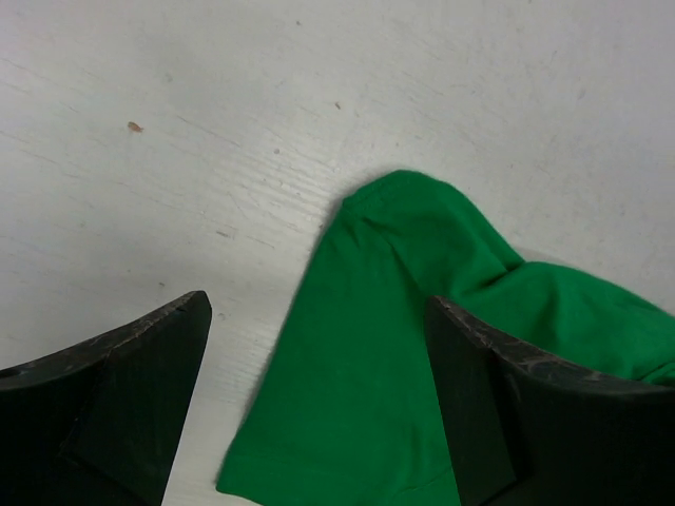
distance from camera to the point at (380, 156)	0.237 m
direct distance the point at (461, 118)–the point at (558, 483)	0.223 m
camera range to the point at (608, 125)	0.279 m
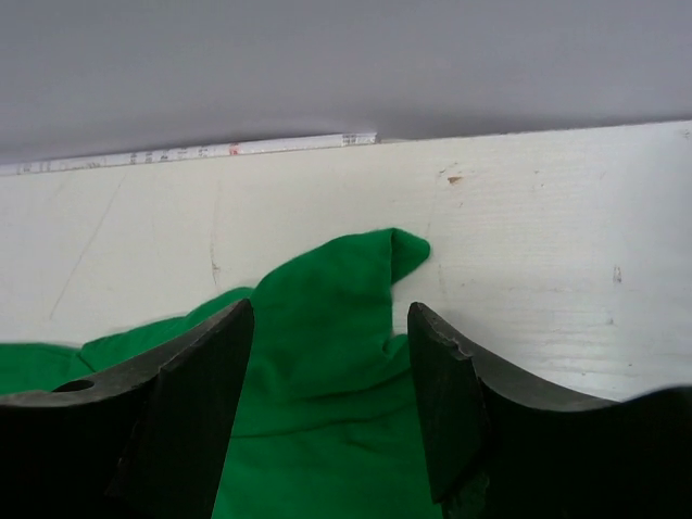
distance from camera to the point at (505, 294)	0.183 m
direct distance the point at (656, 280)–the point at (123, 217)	0.275 m
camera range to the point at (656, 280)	0.167 m
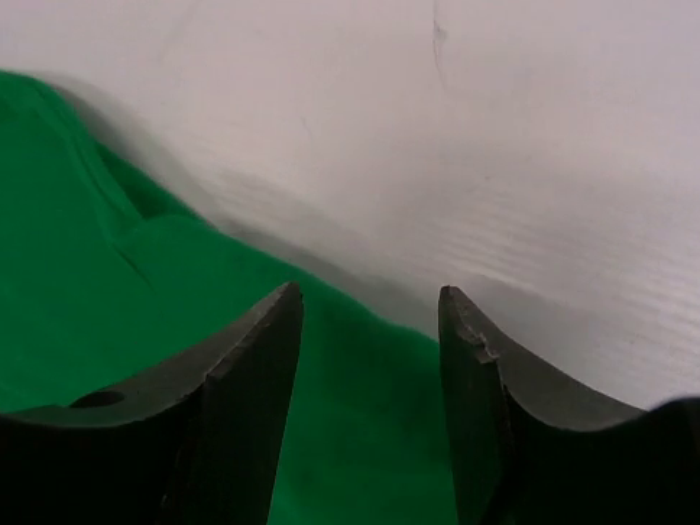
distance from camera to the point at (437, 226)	0.200 m
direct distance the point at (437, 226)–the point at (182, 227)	0.089 m
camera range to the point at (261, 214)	0.225 m
